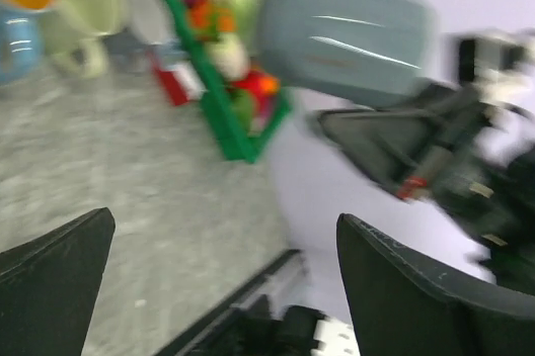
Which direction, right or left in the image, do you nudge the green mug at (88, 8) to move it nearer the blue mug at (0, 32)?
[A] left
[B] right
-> A
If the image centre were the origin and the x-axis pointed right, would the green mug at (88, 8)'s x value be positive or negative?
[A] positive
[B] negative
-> B
